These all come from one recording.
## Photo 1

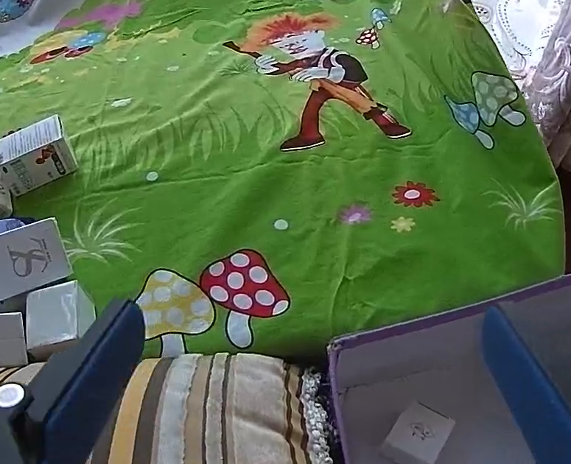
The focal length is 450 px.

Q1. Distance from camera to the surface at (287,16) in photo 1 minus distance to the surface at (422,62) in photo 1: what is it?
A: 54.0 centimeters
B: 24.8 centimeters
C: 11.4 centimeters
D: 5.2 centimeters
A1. C

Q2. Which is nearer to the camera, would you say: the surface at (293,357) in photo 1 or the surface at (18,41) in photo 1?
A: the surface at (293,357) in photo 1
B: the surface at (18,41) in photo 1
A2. A

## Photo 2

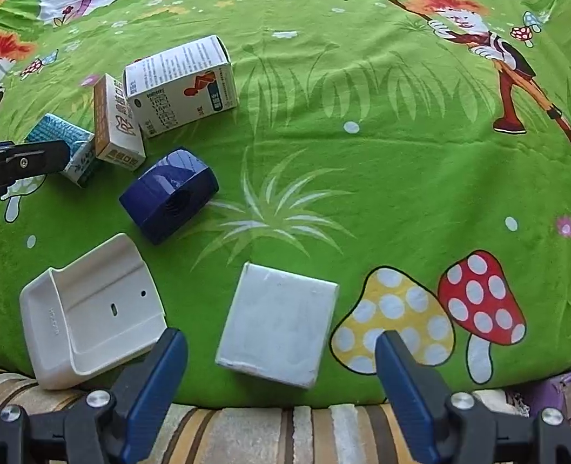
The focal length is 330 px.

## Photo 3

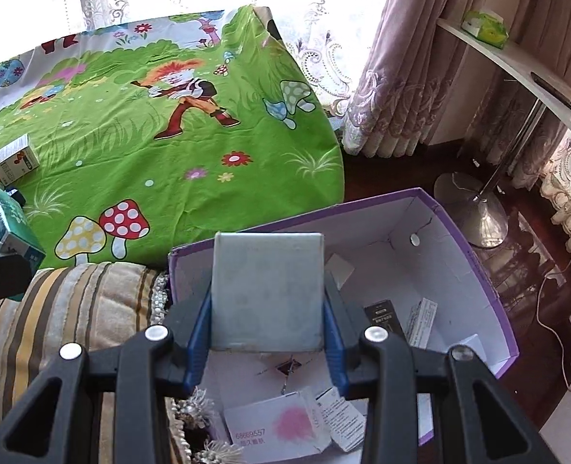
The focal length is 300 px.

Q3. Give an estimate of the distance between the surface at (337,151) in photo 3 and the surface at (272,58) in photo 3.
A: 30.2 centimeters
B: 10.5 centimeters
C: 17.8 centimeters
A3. C

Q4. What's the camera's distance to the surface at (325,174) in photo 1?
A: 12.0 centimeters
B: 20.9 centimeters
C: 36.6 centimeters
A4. C

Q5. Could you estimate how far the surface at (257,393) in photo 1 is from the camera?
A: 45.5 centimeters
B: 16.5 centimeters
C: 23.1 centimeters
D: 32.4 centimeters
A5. C

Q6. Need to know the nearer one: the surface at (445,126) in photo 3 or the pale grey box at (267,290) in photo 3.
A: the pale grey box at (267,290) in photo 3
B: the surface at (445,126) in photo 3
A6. A

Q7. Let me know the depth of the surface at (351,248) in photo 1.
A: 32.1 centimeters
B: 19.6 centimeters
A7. A

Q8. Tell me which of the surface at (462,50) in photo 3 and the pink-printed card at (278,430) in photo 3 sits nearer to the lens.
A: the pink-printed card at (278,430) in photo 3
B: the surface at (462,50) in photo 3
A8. A

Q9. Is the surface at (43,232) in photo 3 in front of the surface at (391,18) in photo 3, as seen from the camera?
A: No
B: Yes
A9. B

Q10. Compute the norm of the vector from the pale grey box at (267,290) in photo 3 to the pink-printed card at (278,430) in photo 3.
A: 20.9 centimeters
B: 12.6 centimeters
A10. A

